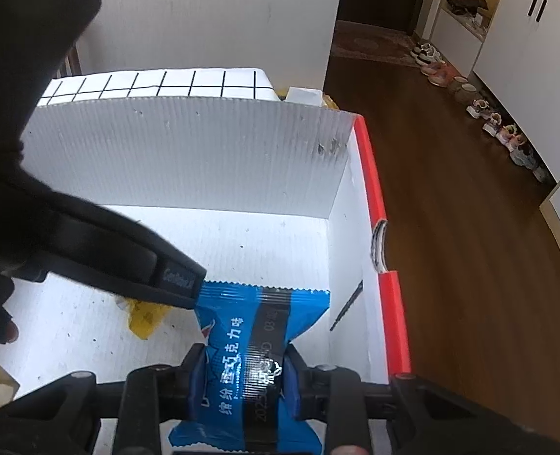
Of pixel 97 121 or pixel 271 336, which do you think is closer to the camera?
pixel 271 336

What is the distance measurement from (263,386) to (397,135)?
5.616ft

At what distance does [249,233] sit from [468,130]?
1948mm

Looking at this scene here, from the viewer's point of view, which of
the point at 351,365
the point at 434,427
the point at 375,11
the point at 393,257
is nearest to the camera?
the point at 434,427

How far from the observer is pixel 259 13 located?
0.97 m

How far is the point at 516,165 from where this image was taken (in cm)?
168.8

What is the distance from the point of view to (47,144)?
22.9 centimetres

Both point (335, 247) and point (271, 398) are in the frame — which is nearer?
point (271, 398)

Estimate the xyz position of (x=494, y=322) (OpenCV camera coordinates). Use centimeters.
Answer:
(77.6, 31.0, 110.4)

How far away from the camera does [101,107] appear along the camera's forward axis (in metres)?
0.21

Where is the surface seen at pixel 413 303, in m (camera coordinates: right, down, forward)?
(0.441, 0.237, 1.114)

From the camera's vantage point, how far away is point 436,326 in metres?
1.07

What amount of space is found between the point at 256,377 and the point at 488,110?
2.25 metres

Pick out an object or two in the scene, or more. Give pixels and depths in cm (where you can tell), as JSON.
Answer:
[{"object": "yellow packet", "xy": [147, 320]}, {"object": "box", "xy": [203, 149], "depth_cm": 24.7}, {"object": "blue snack packet", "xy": [262, 310], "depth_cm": 13.8}]

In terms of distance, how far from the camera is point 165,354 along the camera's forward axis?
0.22 m

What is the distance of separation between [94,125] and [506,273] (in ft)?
4.81

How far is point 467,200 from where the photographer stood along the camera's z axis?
1.45 meters

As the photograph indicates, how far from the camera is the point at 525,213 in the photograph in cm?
146.6
